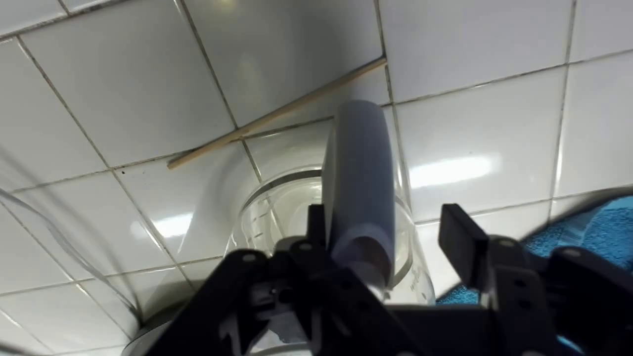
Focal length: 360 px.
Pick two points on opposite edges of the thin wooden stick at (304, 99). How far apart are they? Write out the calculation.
Real span: about 18.1 cm
Edge pixels: (168, 168), (386, 59)
Span in the image = sqrt((386 - 168)^2 + (168 - 59)^2) = 244 px
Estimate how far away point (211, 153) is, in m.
0.274
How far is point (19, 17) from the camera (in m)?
0.222
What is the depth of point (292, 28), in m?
0.220
